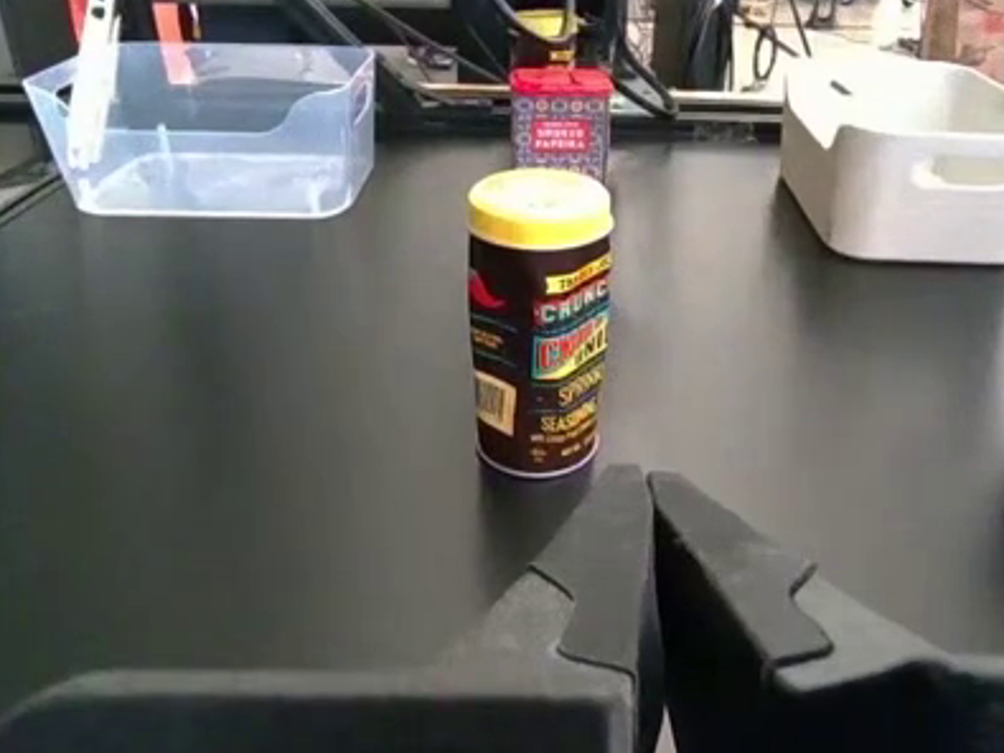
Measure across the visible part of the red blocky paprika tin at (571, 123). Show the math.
Actual size ≈ 6.5 cm
Edges: (512, 123), (608, 123)
Size in the image = 608 - 512 = 96 px
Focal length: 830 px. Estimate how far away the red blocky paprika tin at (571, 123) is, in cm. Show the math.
Distance = focal length · actual size / size in the image = 830 · 6.5 / 96 = 56.2 cm
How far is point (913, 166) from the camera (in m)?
0.483
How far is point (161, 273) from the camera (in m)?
0.479
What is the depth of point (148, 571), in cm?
28.1
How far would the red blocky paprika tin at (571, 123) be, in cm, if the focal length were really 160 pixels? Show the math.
Distance = focal length · actual size / size in the image = 160 · 6.5 / 96 = 10.8 cm
